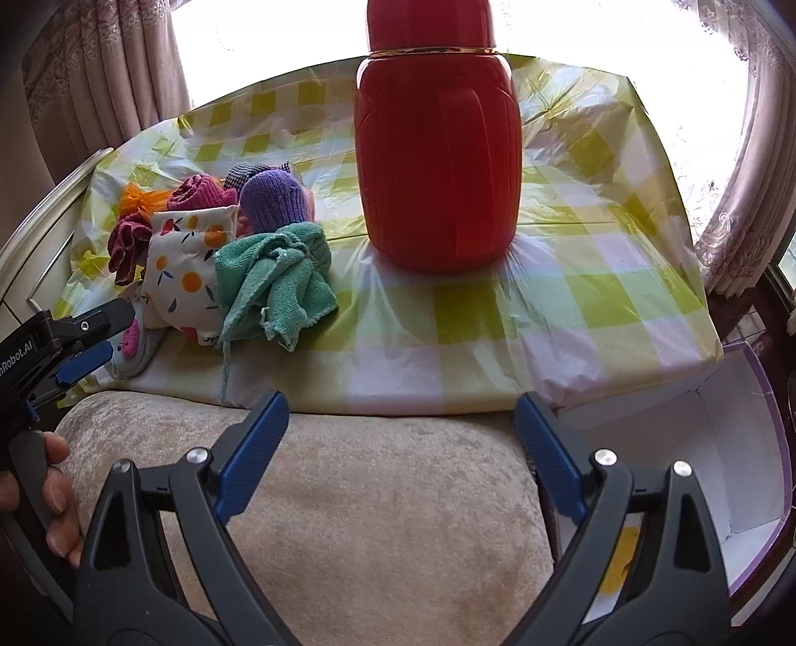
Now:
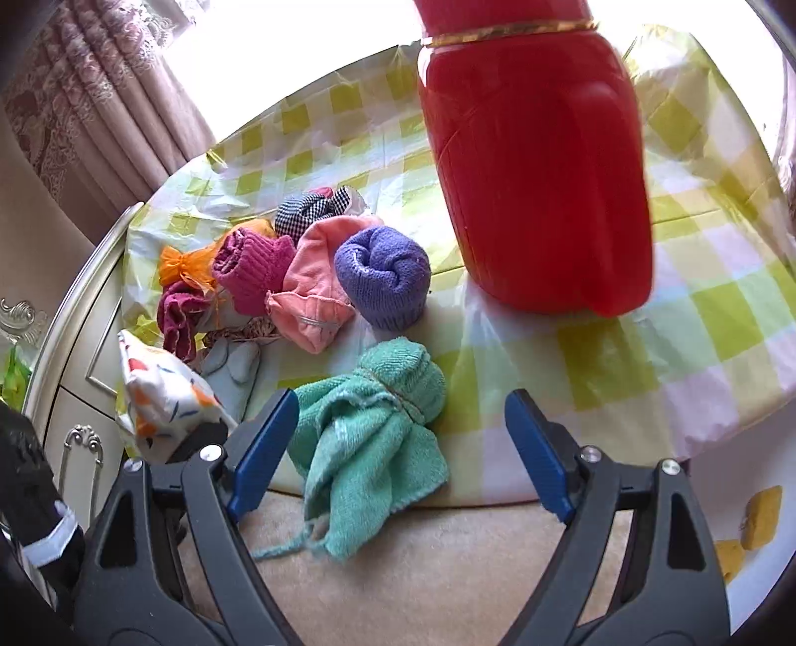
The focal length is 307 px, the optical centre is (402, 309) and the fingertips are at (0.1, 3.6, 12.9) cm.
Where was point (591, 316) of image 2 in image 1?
[465, 278]
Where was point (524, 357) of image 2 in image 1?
[400, 300]
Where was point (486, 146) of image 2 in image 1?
[386, 130]
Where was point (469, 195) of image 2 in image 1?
[371, 165]
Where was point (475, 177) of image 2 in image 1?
[376, 151]
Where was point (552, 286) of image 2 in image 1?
[427, 241]
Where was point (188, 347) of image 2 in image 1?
[129, 269]
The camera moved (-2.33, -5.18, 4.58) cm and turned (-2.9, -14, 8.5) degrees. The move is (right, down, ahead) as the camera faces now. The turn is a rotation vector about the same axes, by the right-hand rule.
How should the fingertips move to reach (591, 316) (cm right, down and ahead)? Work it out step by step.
Match in image 1: (465, 278)
Lens distortion: large, but it mostly cancels out here
Corrected for the turn = (465, 278) rotated by (2.9, 14, -8.5) degrees = (542, 243)
Shift in y = 243 - 316 = -73 px
Pixels from centre = 243 - 309 = -66 px
Depth = (focal length * move down - pixels from centre * move ahead) / shift = (307 * (-5.18) - (-66) * 4.58) / (-73) = (-1590.26 - (-302.28)) / (-73) = -1287.98 / (-73) = 17.6 cm
Right of the camera: about 12.6 cm
Down from the camera: about 0.5 cm
Offset = (right, down, depth) - fingertips = (12.6, 0.5, 17.6) - (0.1, 3.6, 12.9) = (12.5, -3.1, 4.7) cm
Would closing now pinch that exact spot? no
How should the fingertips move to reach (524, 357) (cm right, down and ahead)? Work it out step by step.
Match in image 1: (400, 300)
Lens distortion: small
Corrected for the turn = (400, 300) rotated by (2.9, 14, -8.5) degrees = (474, 279)
Shift in y = 279 - 357 = -78 px
Pixels from centre = 279 - 309 = -30 px
Depth = (focal length * move down - pixels from centre * move ahead) / shift = (307 * (-5.18) - (-30) * 4.58) / (-78) = (-1590.26 - (-137.4)) / (-78) = -1452.86 / (-78) = 18.6 cm
Right of the camera: about 7.9 cm
Down from the camera: about 3.1 cm
Offset = (right, down, depth) - fingertips = (7.9, 3.1, 18.6) - (0.1, 3.6, 12.9) = (7.8, -0.5, 5.7) cm
Would closing now pinch that exact spot? no
